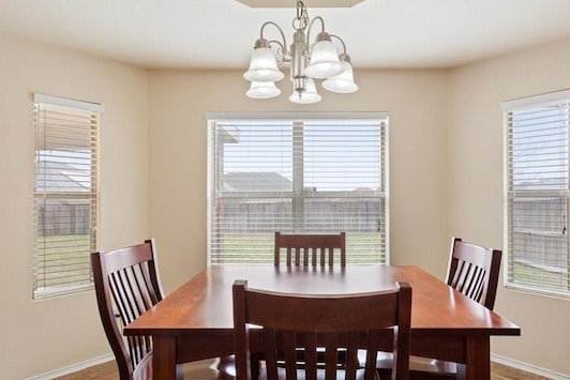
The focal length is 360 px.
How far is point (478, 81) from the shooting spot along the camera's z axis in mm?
2830

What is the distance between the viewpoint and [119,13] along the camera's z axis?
220 cm

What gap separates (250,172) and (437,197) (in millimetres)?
1605

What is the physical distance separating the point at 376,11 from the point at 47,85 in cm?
229

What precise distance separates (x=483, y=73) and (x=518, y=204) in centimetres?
107

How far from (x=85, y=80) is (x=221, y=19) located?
49.5 inches

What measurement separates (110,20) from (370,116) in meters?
1.96

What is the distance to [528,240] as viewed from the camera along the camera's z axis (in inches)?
101

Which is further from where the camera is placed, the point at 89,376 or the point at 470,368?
the point at 89,376

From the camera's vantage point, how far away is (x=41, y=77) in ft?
8.58

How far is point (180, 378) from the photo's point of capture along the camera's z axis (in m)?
1.17

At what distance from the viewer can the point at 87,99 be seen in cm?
281

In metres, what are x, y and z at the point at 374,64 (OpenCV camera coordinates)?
(0.72, -1.01, 2.89)

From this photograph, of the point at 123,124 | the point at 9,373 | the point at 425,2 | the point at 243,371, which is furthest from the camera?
the point at 123,124

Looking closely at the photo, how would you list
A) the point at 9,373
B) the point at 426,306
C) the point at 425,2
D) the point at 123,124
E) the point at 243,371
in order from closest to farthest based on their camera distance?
the point at 243,371 < the point at 426,306 < the point at 425,2 < the point at 9,373 < the point at 123,124

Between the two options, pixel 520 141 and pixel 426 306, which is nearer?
pixel 426 306

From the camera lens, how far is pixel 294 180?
3.08 m

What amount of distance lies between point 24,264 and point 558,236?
3691 mm

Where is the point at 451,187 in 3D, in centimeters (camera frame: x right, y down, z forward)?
(140, -2, 296)

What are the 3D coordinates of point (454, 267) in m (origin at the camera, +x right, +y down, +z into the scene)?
(0.92, 0.42, 1.88)

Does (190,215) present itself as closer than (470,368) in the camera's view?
No

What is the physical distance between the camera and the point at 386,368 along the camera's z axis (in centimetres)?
145

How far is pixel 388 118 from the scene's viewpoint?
3012mm
